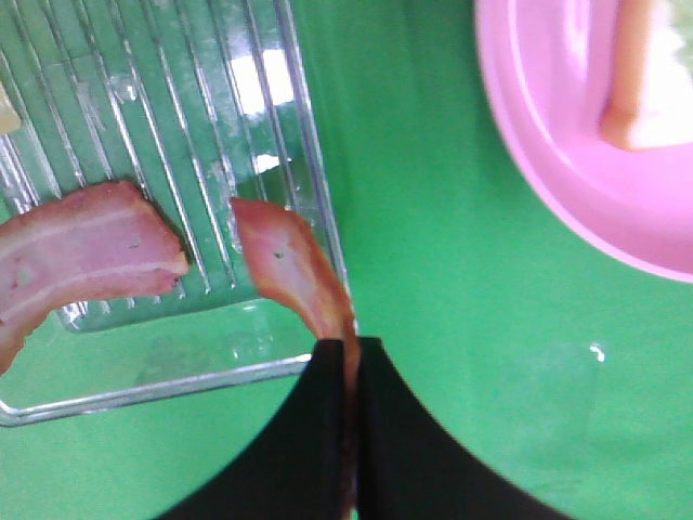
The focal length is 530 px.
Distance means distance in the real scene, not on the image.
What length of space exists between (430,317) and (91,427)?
167 millimetres

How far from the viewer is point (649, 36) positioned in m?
0.166

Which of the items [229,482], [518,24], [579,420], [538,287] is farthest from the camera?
[579,420]

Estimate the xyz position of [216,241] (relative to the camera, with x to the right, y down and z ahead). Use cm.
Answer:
(-5.2, 0.2, 21.7)

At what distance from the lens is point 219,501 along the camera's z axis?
62 mm

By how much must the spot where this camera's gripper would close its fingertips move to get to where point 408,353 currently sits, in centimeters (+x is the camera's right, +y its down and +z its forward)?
(2.9, 2.1, 12.1)

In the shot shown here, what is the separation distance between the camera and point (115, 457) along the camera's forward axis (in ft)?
0.854

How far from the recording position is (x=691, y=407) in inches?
10.10

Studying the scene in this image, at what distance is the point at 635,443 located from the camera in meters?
0.264

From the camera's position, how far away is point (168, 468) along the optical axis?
263 millimetres

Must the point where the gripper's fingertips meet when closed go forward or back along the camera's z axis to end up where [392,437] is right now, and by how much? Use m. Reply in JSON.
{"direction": "back", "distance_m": 0.042}

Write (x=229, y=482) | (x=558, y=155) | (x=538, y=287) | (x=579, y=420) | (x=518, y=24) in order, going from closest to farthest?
(x=229, y=482), (x=518, y=24), (x=558, y=155), (x=538, y=287), (x=579, y=420)

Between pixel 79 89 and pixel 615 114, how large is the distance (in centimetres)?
18.9

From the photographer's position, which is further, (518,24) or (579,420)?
(579,420)

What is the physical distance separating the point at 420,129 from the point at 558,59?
0.052 metres

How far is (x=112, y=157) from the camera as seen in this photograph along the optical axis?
20.3cm

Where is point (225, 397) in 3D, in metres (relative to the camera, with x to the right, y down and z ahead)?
(-0.055, 0.074, 0.249)

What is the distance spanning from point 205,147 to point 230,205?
0.024 meters

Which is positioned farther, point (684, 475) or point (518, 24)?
point (684, 475)

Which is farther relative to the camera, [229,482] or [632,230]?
[632,230]

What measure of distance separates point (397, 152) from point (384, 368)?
120mm

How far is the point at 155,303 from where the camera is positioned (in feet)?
0.746

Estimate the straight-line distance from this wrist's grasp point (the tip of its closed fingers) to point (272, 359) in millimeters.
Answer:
75

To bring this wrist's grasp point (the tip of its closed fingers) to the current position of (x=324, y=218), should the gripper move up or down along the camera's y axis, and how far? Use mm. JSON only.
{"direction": "up", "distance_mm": 39}

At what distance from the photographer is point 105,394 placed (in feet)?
0.631

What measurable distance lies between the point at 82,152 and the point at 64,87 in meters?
0.024

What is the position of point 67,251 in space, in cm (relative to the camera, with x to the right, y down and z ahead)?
(-10.9, 0.6, 21.2)
